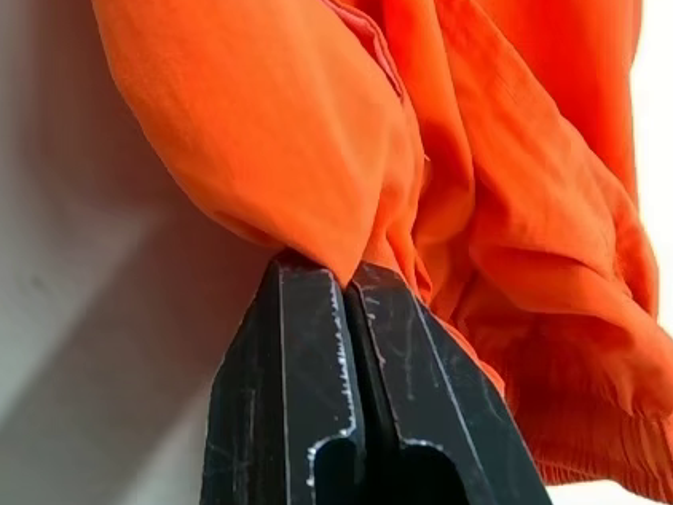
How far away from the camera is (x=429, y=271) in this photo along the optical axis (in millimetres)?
127

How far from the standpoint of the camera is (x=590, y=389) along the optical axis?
135mm

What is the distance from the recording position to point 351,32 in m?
0.10

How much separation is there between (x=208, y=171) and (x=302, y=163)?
12mm

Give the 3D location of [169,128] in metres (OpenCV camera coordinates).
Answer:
(-0.020, -0.015, 0.074)

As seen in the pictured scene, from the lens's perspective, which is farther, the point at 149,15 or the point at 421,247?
the point at 421,247

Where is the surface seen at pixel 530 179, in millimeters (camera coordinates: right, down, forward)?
(37, -14, 125)

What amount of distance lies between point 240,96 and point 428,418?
0.140ft

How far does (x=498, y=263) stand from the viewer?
12.7 cm

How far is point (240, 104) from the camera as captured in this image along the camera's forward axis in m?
0.08

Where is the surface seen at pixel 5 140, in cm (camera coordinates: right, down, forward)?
(-5.0, -1.7, 8.9)

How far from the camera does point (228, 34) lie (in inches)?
2.92

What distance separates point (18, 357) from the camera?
3.71 inches

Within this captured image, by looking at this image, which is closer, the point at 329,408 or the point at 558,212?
the point at 329,408

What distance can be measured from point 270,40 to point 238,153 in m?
0.01

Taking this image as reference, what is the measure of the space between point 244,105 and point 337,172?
0.049 ft

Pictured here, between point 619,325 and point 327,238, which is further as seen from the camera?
point 619,325

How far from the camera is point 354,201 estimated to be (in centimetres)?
8.3

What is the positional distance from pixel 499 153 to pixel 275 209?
2.46 inches

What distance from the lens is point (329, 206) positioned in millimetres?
81
